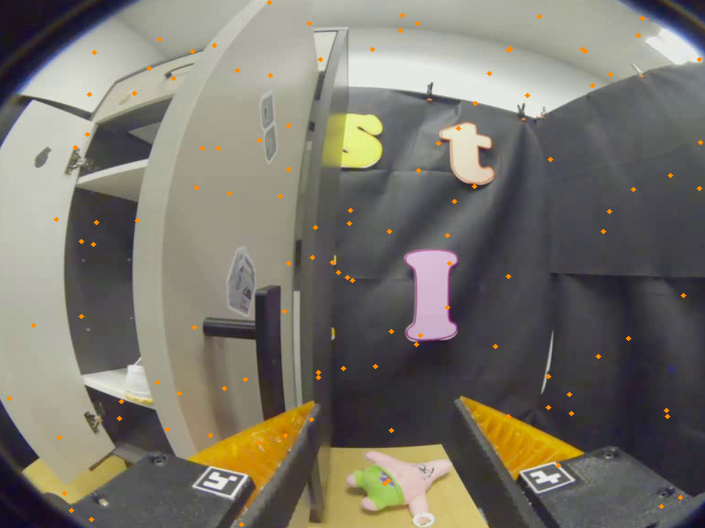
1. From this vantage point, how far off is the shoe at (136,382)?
34.2 cm
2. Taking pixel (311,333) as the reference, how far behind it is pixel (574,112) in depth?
27.8 cm
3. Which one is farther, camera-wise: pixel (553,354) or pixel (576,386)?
pixel (553,354)
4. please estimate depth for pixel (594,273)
64.3 cm
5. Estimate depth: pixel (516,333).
83.8 cm
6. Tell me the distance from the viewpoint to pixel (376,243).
86.5 cm
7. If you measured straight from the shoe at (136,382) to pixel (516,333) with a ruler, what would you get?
103.5 cm
